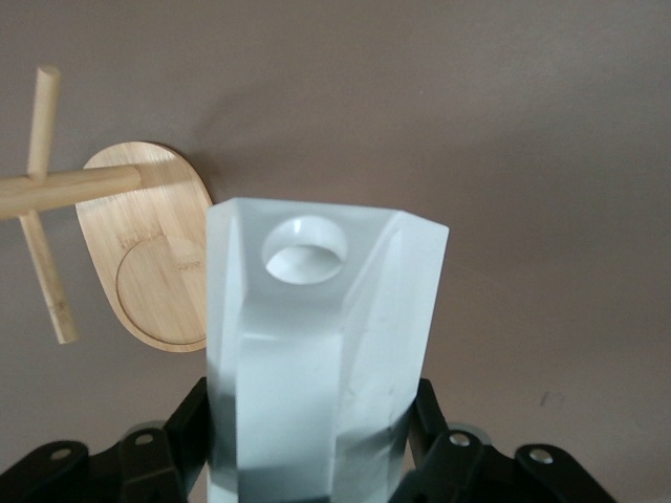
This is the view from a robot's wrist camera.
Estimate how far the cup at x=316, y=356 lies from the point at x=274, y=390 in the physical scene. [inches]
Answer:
0.5 in.
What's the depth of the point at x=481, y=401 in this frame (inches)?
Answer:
18.1 in.
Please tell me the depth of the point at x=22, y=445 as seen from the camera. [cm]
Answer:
48.1 cm.
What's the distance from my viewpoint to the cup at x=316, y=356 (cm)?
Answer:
9.1 cm.
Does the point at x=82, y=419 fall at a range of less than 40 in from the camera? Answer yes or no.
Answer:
Yes.
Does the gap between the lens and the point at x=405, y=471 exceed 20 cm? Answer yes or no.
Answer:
Yes.
